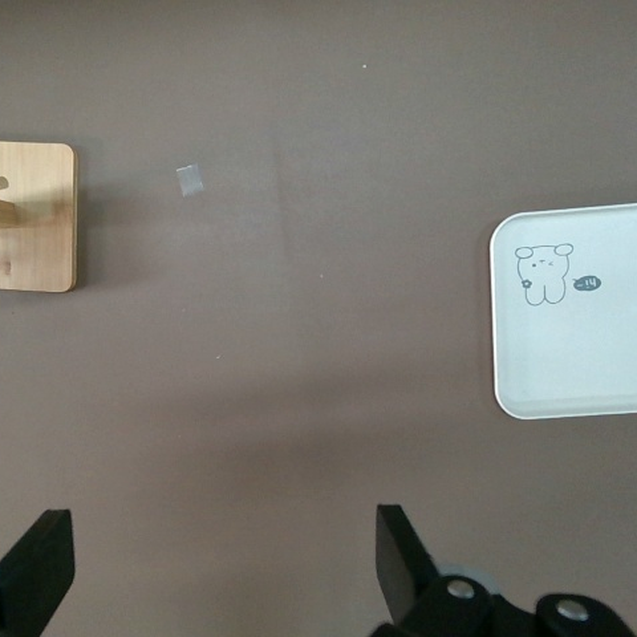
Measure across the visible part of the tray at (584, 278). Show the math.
Real size: about 21.9 cm
Edge pixels: (584, 209), (591, 415)
Apparent size = sqrt((591 - 584)^2 + (415 - 209)^2) = 206 px
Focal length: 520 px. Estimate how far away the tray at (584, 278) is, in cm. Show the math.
Distance = focal length * real size / apparent size = 520 * 21.9 / 206 = 55.3 cm
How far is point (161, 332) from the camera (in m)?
0.573
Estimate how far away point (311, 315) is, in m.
0.561
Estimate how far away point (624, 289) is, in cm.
53.5
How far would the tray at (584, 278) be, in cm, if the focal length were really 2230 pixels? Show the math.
Distance = focal length * real size / apparent size = 2230 * 21.9 / 206 = 237.1 cm
